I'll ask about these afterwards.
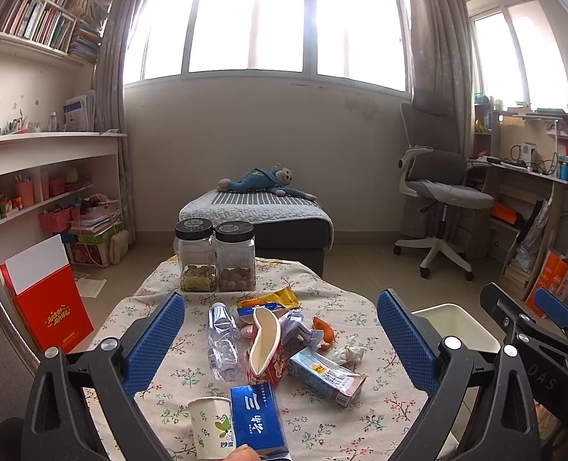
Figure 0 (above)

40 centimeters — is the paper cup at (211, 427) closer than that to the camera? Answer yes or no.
Yes.
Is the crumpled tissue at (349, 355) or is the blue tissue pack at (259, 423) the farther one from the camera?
The crumpled tissue.
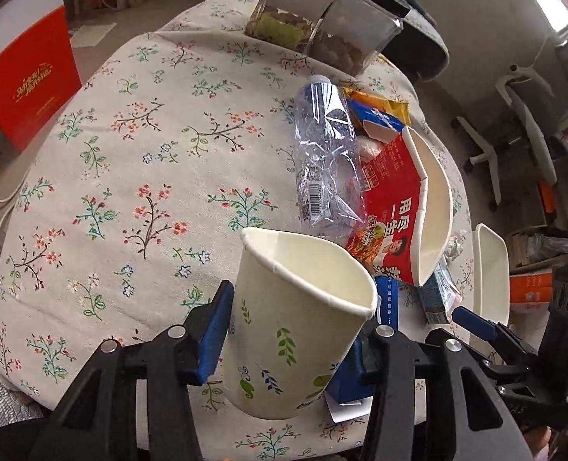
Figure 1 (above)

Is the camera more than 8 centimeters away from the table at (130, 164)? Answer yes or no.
Yes.
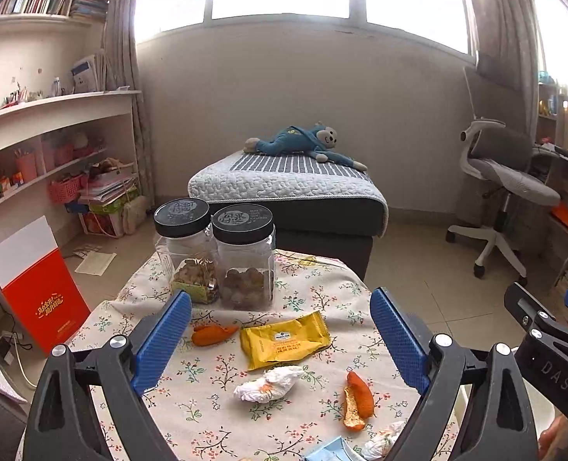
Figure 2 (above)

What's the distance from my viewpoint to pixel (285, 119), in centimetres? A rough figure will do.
109 centimeters.
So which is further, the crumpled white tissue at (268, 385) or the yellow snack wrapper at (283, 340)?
The yellow snack wrapper.
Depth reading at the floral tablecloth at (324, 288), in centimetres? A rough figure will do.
44 centimeters.
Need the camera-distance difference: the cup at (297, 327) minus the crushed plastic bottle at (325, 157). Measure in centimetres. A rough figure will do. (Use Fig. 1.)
-12 centimeters.
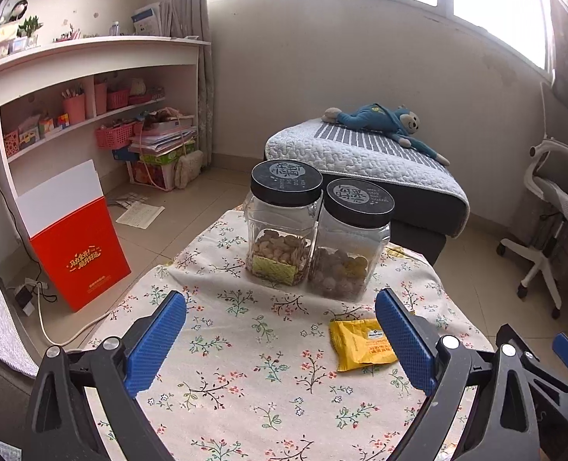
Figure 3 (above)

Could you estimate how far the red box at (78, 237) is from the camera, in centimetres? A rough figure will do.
45 centimeters.
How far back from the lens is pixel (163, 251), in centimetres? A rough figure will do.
76 centimeters.
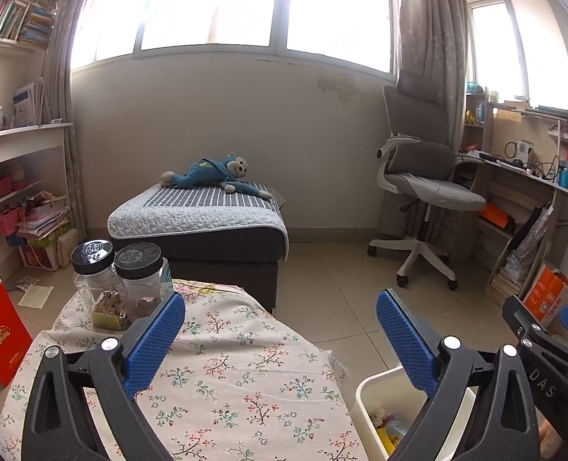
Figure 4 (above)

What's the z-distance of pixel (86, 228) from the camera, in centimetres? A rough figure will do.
110 centimeters.
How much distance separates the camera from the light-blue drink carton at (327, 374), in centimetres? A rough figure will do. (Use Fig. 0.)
31 centimeters.
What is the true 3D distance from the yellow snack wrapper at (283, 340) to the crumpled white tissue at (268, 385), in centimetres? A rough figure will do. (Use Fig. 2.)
9 centimeters.
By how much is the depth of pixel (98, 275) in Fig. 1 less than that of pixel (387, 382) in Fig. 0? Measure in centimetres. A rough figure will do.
17 centimeters.
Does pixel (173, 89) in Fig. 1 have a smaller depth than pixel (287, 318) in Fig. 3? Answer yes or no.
Yes.
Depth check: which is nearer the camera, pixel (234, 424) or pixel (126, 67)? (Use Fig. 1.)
Pixel (234, 424).
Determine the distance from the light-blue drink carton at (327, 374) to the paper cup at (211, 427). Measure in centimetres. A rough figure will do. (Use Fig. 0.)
19 centimeters.
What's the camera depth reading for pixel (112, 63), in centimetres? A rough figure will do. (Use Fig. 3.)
49 centimeters.
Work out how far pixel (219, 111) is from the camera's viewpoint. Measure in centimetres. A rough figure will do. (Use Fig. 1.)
22 centimeters.
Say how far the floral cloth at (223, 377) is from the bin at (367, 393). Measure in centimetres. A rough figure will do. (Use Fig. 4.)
26 centimeters.
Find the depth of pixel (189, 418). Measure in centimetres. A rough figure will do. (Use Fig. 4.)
25 centimeters.
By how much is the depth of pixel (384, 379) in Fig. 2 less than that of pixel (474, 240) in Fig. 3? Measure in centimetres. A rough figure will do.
70 centimeters.
